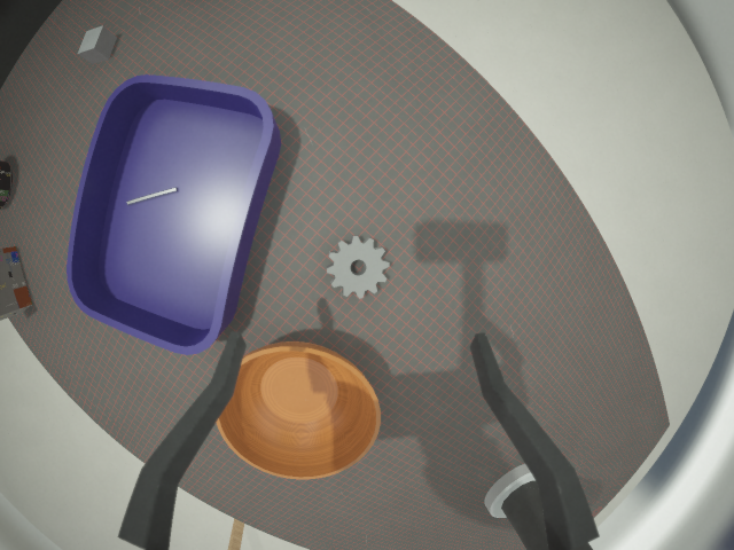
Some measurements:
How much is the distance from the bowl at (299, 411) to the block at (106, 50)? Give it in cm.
37.1 centimeters
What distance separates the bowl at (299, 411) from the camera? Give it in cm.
22.9 centimeters
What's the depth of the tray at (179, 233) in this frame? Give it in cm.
19.4 centimeters
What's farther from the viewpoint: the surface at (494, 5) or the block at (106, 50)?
the surface at (494, 5)
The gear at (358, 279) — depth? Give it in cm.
21.0 centimeters
